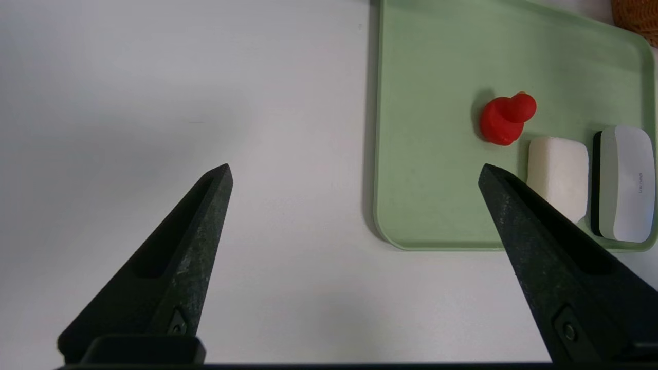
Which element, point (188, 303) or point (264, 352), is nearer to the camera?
point (188, 303)

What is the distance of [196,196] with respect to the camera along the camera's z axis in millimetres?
100

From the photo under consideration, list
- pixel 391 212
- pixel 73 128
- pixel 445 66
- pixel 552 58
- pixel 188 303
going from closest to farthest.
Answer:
pixel 188 303
pixel 73 128
pixel 391 212
pixel 445 66
pixel 552 58

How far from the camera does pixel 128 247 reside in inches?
9.40

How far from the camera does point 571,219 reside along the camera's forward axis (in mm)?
330

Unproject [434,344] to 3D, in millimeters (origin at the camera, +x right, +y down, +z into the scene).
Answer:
(102, 152, 309)

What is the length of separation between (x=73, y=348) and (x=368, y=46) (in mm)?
304

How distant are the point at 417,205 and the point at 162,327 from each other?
0.269 meters

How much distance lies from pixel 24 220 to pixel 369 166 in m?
0.257

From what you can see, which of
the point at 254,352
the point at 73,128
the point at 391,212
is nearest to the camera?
the point at 73,128

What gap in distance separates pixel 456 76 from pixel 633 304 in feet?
0.993

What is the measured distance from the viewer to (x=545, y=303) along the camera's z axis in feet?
0.278

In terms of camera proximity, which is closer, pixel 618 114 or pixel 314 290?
pixel 314 290

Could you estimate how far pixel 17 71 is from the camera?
22.6 centimetres

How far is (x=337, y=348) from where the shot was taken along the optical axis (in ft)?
0.920

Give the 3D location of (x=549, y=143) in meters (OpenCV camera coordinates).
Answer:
(0.225, -0.040, 0.330)

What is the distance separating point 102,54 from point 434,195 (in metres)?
0.297

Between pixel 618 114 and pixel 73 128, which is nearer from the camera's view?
pixel 73 128

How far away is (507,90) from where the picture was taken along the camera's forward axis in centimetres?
34.9

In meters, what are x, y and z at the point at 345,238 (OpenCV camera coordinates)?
(0.017, 0.048, 0.288)

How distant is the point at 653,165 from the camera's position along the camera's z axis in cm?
37.2

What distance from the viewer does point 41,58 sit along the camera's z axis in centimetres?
23.0

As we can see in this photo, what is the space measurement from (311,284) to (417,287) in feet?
0.333
